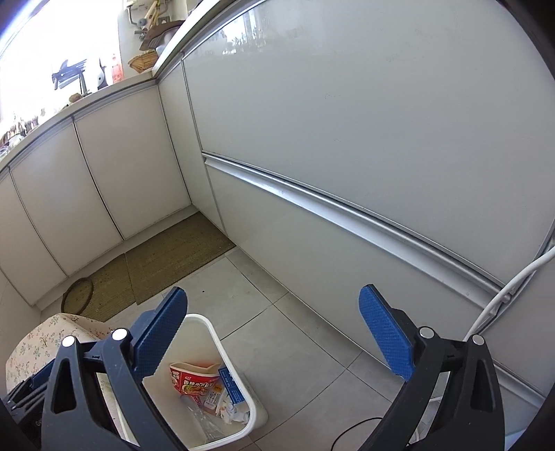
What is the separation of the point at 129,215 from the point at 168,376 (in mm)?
761

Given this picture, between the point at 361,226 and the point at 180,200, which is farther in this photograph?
the point at 180,200

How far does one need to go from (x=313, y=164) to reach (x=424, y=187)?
150 millimetres

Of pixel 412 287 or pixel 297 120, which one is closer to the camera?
pixel 412 287

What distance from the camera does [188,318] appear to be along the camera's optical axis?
1.052ft

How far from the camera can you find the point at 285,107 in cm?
25.9

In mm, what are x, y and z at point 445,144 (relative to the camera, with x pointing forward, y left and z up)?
(129, -149, 74)

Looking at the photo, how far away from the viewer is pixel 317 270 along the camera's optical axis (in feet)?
1.285

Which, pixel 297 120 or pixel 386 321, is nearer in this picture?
pixel 386 321

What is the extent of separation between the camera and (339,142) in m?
0.225

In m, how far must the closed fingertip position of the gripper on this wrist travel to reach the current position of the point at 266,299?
0.548

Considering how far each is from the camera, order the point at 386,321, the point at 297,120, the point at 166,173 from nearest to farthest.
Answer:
the point at 386,321, the point at 297,120, the point at 166,173

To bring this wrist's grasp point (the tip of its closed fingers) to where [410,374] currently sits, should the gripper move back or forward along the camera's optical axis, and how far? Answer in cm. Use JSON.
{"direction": "back", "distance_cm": 7.9}

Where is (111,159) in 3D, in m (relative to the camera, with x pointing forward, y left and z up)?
(0.675, 0.685, 0.298)

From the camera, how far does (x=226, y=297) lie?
668mm

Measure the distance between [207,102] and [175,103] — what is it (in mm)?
285

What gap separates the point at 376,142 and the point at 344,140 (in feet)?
0.135

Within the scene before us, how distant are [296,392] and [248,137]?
22.58 inches

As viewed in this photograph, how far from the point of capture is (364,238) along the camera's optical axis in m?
0.257

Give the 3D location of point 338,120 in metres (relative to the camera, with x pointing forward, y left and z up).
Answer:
(0.210, -0.073, 0.122)

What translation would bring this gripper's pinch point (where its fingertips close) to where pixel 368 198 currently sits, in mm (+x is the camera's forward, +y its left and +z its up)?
(101, -110, 73)

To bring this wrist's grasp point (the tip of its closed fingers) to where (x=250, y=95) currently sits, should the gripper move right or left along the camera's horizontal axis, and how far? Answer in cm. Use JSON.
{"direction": "left", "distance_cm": 3.8}

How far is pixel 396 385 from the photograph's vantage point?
0.361 meters

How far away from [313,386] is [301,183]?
0.467m

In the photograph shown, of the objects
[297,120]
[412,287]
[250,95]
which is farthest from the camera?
[250,95]

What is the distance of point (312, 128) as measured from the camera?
0.803 feet

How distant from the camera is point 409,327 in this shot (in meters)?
0.067
